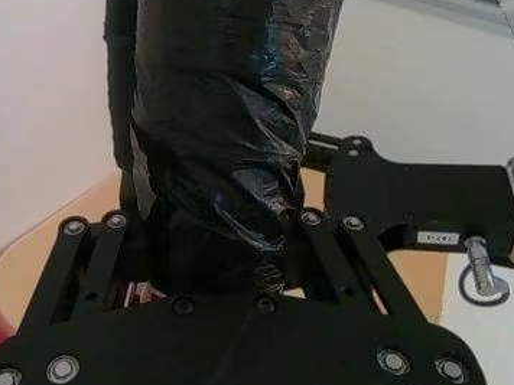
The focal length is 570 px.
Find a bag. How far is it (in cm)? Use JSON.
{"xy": [231, 91], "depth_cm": 13.1}
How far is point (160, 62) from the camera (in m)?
0.14
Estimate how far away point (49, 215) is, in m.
0.39
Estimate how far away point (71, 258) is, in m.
0.14
